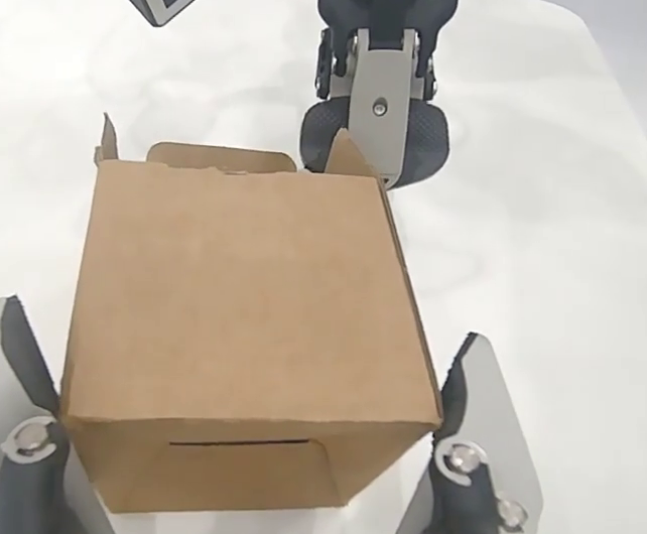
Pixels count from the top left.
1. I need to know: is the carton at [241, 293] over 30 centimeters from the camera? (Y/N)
N
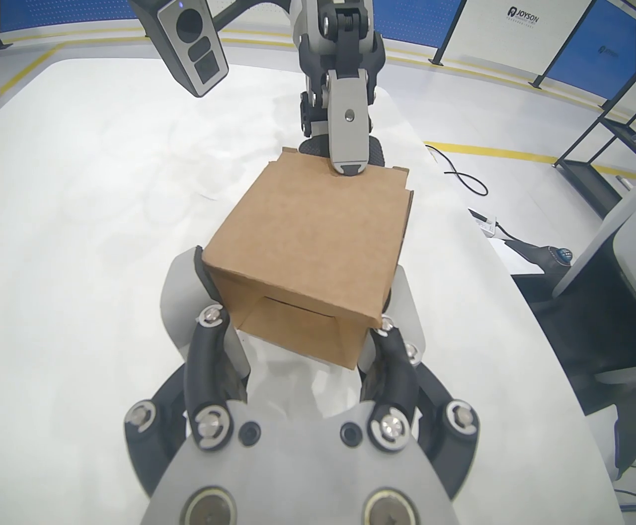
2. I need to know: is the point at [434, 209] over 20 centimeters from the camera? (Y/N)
Y
